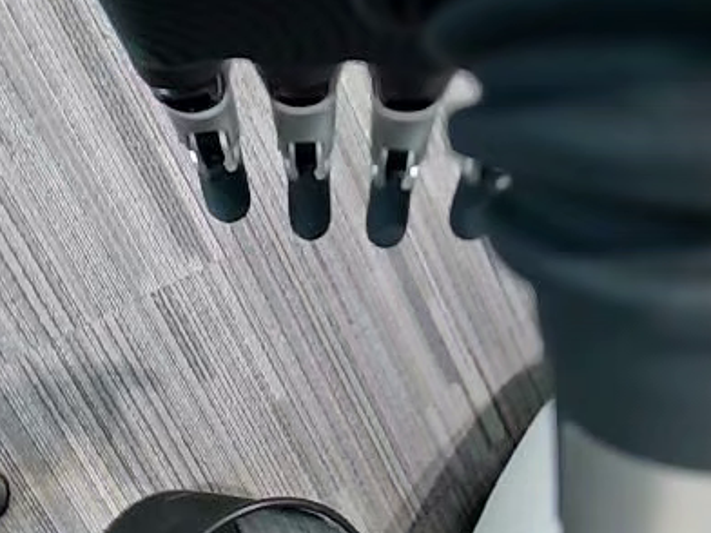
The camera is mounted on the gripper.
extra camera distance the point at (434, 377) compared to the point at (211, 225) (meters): 0.118
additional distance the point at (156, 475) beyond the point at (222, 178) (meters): 0.414
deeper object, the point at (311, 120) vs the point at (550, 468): point at (550, 468)
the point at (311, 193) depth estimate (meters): 0.184
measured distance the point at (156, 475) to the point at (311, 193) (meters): 0.506
